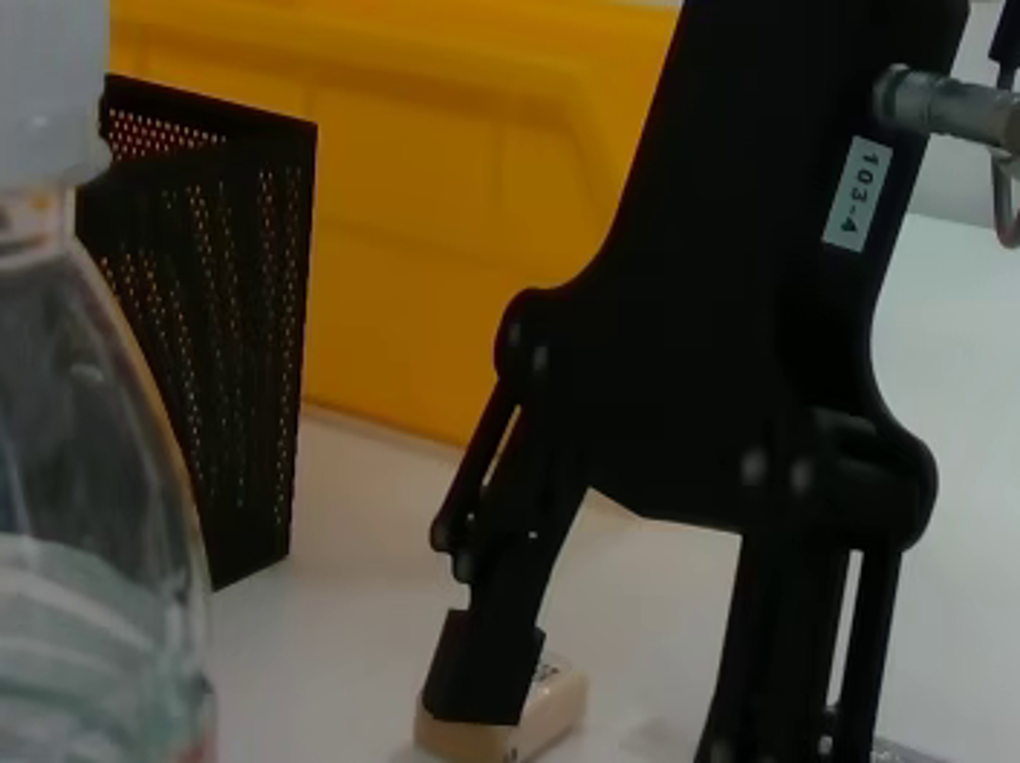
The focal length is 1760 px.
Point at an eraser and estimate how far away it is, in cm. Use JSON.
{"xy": [507, 741], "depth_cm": 34.9}
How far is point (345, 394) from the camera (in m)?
0.530
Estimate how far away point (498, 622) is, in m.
0.332
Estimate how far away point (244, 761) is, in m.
0.350
